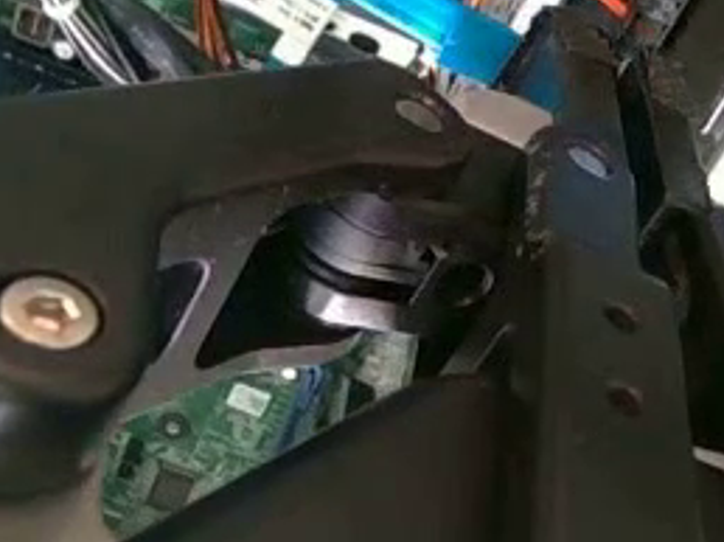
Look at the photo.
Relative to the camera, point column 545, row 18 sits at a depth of 14.8 cm.
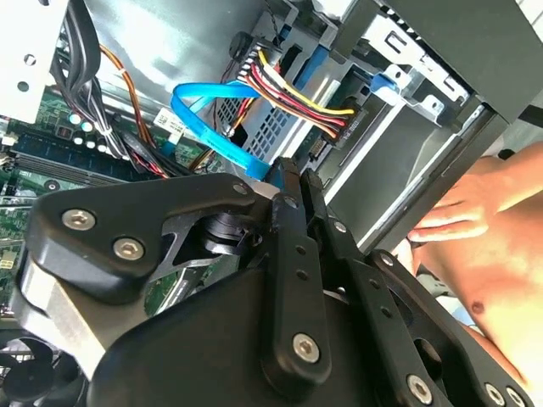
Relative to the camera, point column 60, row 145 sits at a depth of 26.2 cm.
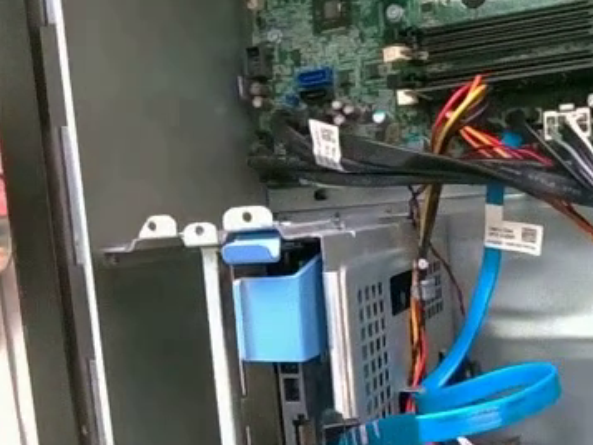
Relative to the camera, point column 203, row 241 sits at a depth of 20.8 cm.
